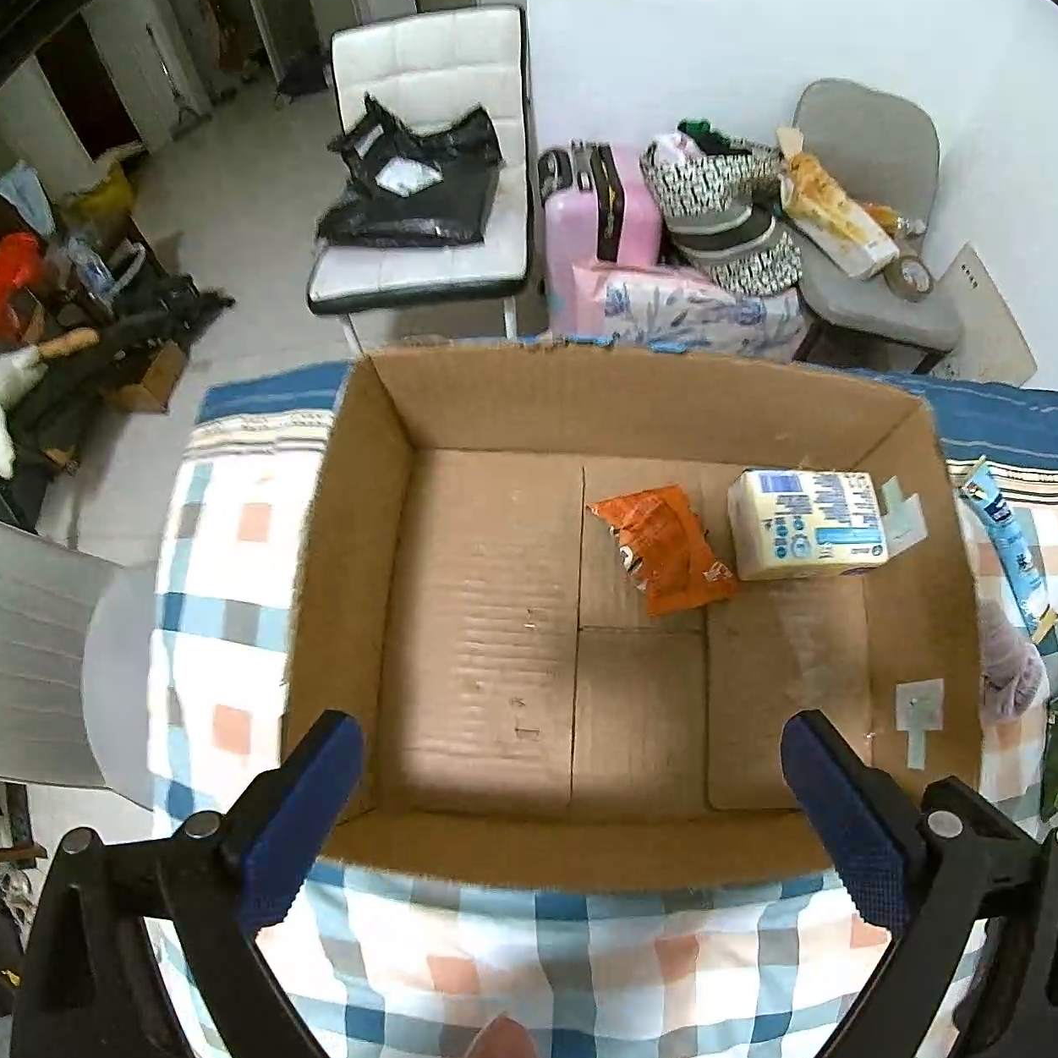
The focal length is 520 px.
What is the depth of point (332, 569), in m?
0.243
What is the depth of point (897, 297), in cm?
82.6
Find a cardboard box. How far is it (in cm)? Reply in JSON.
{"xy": [554, 737], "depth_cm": 29.7}
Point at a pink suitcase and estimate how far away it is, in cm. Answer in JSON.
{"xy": [600, 215], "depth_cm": 81.8}
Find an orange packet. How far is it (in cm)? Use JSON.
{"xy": [671, 562], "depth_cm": 28.1}
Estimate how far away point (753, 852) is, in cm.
21.3
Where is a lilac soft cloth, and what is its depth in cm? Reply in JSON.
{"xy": [1010, 661], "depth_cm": 29.5}
